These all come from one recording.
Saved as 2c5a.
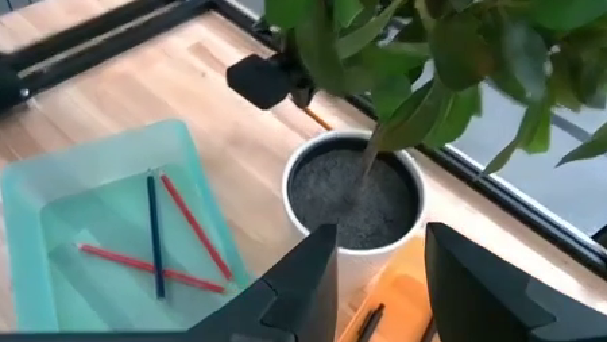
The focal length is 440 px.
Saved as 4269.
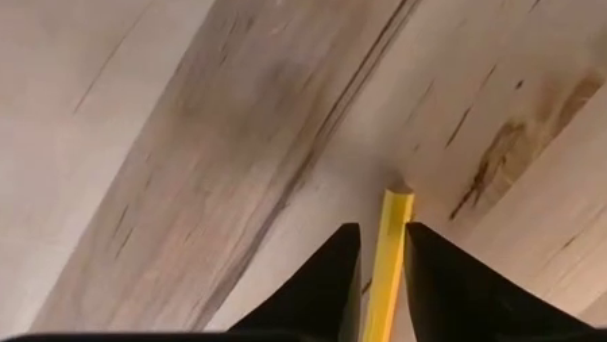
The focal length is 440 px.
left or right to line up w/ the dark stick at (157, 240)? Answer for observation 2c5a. left
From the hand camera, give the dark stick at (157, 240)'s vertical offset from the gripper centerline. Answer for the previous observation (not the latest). down: 0.191 m
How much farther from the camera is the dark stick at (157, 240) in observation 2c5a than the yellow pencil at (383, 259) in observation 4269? 0.360 m
